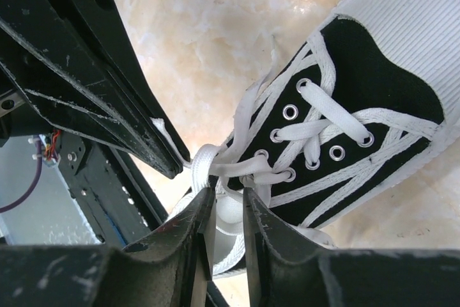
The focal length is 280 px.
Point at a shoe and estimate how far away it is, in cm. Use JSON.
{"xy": [386, 84], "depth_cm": 13.5}
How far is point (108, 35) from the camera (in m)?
0.11
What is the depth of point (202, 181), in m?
0.14
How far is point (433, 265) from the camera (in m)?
0.03
